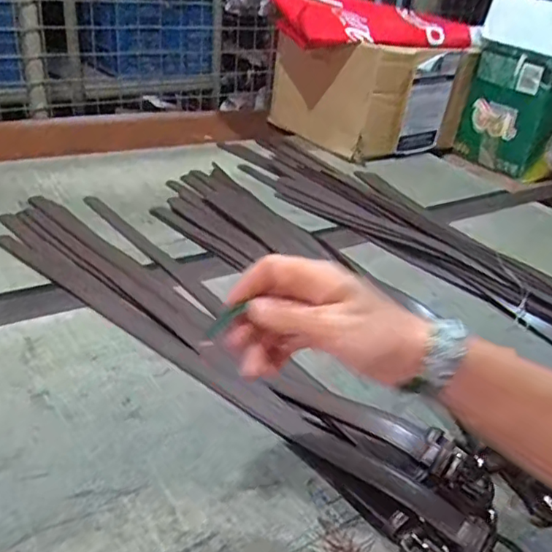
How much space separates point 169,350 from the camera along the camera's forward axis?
630 millimetres

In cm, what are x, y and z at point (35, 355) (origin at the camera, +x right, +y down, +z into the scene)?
(-25.3, 8.3, 61.2)

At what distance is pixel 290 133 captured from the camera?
4.430 ft

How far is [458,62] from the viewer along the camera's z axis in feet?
3.988

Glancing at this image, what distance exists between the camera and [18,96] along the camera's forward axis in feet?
4.215

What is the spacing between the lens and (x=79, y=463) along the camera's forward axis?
0.496 meters

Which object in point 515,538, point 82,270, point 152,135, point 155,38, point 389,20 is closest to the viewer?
point 515,538

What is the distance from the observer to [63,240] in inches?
32.08

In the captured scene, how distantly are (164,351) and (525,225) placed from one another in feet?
2.366

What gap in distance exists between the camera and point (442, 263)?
0.856 m

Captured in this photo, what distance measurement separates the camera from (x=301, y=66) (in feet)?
4.289

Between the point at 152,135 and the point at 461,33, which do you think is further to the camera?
the point at 152,135

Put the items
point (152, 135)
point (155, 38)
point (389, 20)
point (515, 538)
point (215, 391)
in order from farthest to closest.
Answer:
point (155, 38), point (152, 135), point (389, 20), point (215, 391), point (515, 538)

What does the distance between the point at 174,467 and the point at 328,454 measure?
0.136 meters

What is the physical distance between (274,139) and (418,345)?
103.1cm

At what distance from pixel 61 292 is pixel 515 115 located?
991 millimetres

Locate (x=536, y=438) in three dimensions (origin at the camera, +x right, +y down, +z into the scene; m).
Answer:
(0.173, 0.108, 0.386)

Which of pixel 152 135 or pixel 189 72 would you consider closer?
pixel 152 135

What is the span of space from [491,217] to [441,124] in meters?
0.363

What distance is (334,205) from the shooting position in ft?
3.272

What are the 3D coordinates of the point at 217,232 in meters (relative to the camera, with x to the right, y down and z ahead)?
(-0.089, -0.066, 0.880)

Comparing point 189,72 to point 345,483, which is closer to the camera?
point 345,483

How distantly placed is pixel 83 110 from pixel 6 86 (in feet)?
3.167
